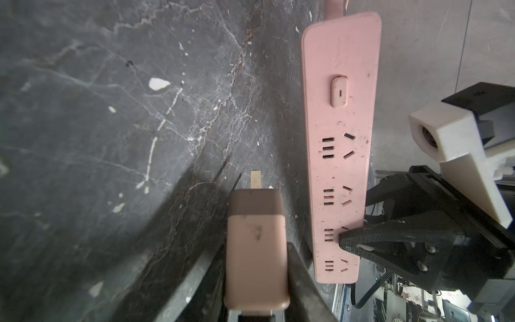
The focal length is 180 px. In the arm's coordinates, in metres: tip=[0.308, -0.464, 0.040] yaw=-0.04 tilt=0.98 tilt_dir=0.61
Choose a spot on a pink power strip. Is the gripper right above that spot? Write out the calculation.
Pink power strip: at (340, 167)
Where the gripper would land: (228, 243)
Offset right in the image ≈ 0.064 m
Offset up in the image ≈ 0.043 m
Image right, in the arm's axes = (cos(yaw), sin(yaw)) = (cos(-0.04), sin(-0.04)) = (0.999, -0.040)
Image up, in the arm's axes = (-sin(yaw), cos(yaw)) = (0.040, 0.999)
Move = offset right · image right + offset up · image up = 0.064 · (0.999, -0.040) + 0.043 · (0.040, 0.999) = (0.066, 0.040) m
New position = tip + move = (0.308, -0.464) + (0.066, 0.040) = (0.374, -0.424) m
Distance to move = √(0.066² + 0.040²) = 0.077 m
Lined up (within 0.02 m)? 0.077 ≥ 0.02, so no
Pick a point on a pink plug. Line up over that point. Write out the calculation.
Pink plug: at (256, 251)
Where the gripper would land: (228, 243)
Offset right in the image ≈ -0.016 m, after correcting for the viewing angle (in raw pixels, the point is right of the landing spot)
Offset up in the image ≈ 0.011 m, after correcting for the viewing angle (in raw pixels, the point is below the landing spot)
Image right, in the arm's axes = (cos(yaw), sin(yaw)) = (cos(-0.04), sin(-0.04)) = (0.999, -0.040)
Image up, in the arm's axes = (-sin(yaw), cos(yaw)) = (0.040, 0.999)
Move = offset right · image right + offset up · image up = -0.016 · (0.999, -0.040) + 0.011 · (0.040, 0.999) = (-0.016, 0.012) m
New position = tip + move = (0.308, -0.464) + (-0.016, 0.012) = (0.292, -0.452) m
Distance to move = √((-0.016)² + 0.012²) = 0.02000 m
Lined up to begin with (within 0.02 m)? 0.02000 ≥ 0.02, so no
